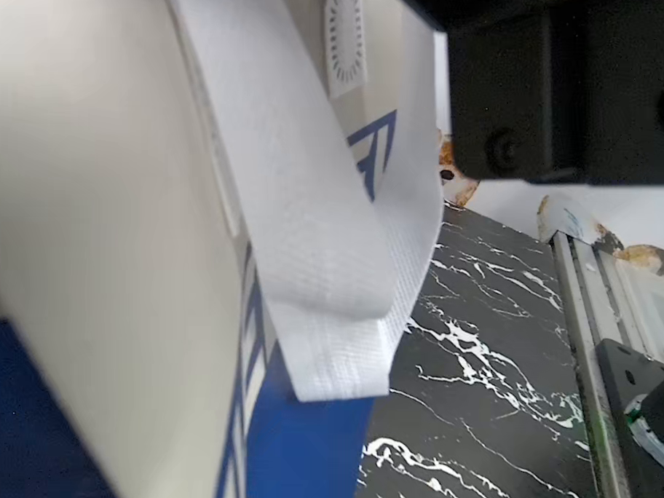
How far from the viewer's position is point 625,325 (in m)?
0.540

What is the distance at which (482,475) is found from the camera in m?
0.324

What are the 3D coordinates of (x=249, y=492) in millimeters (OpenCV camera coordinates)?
(-21, 56, 118)

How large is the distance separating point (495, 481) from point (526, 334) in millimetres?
170

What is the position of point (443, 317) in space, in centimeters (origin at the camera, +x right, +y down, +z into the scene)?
(9.0, 5.5, 43.9)

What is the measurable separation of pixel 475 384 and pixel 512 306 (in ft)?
0.425

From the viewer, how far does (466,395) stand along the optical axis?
1.230ft

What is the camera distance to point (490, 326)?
0.456 meters

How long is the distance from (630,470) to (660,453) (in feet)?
0.086

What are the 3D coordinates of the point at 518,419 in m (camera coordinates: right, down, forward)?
(0.128, 0.114, 0.377)

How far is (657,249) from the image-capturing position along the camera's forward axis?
25.89 inches

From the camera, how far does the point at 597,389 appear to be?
1.434 feet

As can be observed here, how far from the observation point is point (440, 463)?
31.7 cm

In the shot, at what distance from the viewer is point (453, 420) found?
349 millimetres

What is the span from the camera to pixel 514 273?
54.8cm

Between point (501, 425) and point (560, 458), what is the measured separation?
1.61 inches
